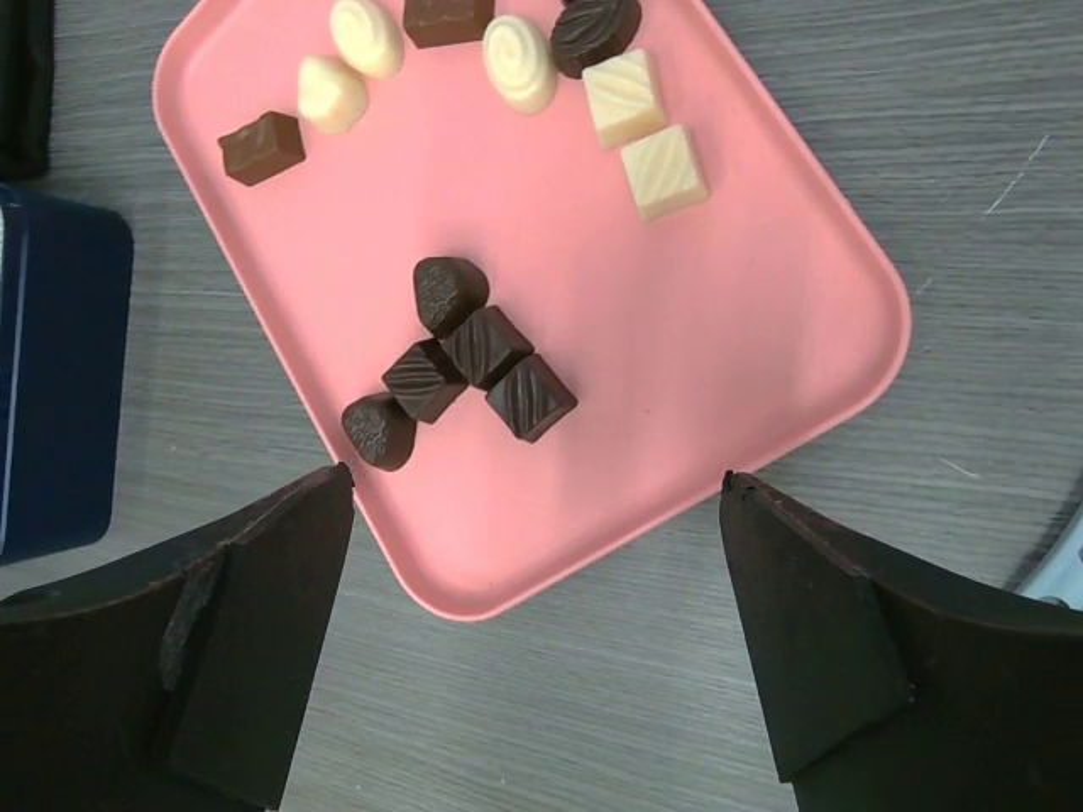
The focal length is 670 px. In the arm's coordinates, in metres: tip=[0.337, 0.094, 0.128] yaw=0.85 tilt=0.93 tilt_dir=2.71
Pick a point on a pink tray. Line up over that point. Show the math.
Pink tray: pixel (720, 330)
Spot straight below the gripper: (638, 453)
Offset right in the image ≈ 0.031 m
Offset up in the image ≈ 0.045 m
Image right, in the arm's axes = (cos(yaw), sin(yaw)) = (cos(0.85), sin(0.85)) = (0.660, 0.751)
Image up, in the arm's axes = (-sin(yaw), cos(yaw)) = (-0.751, 0.660)
Move = offset right × image right + offset up × image up = 0.031 × (0.660, 0.751) + 0.045 × (-0.751, 0.660) = (-0.013, 0.053) m
New position = tip + move = (0.337, 0.094) + (-0.013, 0.053) = (0.324, 0.147) m
Length of the move = √((-0.013)² + 0.053²) = 0.055 m
Lined up already (within 0.02 m)? 0.055 ≥ 0.02, so no
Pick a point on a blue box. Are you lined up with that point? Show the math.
Blue box: pixel (65, 252)
Spot straight below the gripper: (638, 453)
Offset right in the image ≈ -0.264 m
Offset up in the image ≈ 0.087 m
Image right, in the arm's axes = (cos(yaw), sin(yaw)) = (cos(0.85), sin(0.85)) = (0.660, 0.751)
Image up, in the arm's axes = (-sin(yaw), cos(yaw)) = (-0.751, 0.660)
Move = offset right × image right + offset up × image up = -0.264 × (0.660, 0.751) + 0.087 × (-0.751, 0.660) = (-0.240, -0.141) m
New position = tip + move = (0.337, 0.094) + (-0.240, -0.141) = (0.097, -0.047) m
Length of the move = √((-0.240)² + (-0.141)²) = 0.278 m
Lined up (within 0.02 m)? 0.278 ≥ 0.02, so no
